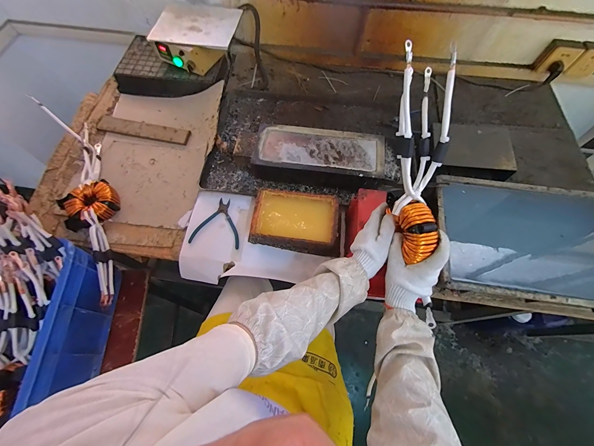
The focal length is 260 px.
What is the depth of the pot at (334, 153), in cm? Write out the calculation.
Opposite edges: (253, 151), (399, 166)
Actual size parallel to the image plane ≈ 40.3 cm
Apparent size = √((399 - 253)² + (166 - 151)²) = 147 px
Distance = focal length × actual size / apparent size = 260 × 40.3 / 147 = 71.3 cm
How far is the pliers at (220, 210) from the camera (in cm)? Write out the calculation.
Opposite edges: (229, 200), (188, 243)
Actual size parallel to the image plane ≈ 15.6 cm
Apparent size = √((229 - 188)² + (243 - 200)²) = 59 px
Distance = focal length × actual size / apparent size = 260 × 15.6 / 59 = 68.7 cm
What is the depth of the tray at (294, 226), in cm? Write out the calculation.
Opposite edges: (251, 217), (339, 226)
Actual size parallel to the image plane ≈ 21.9 cm
Apparent size = √((339 - 251)² + (226 - 217)²) = 88 px
Distance = focal length × actual size / apparent size = 260 × 21.9 / 88 = 64.7 cm
